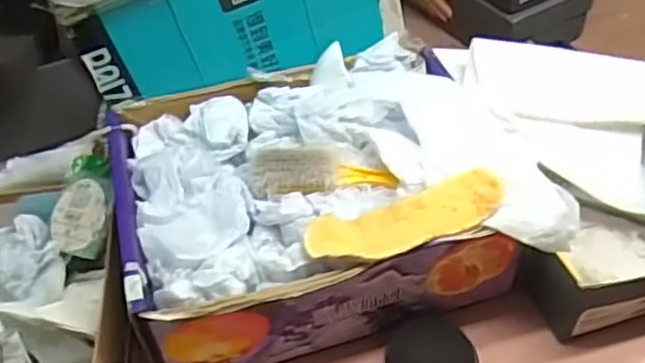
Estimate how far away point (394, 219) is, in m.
0.640
